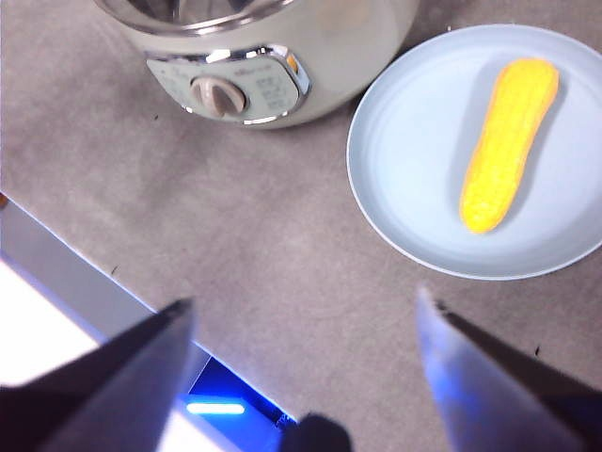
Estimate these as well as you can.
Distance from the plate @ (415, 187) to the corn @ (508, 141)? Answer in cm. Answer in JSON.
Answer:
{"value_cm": 7.3}
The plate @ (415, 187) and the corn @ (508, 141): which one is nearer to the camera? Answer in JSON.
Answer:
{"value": "corn"}
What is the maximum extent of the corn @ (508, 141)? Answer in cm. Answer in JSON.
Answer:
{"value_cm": 13.1}
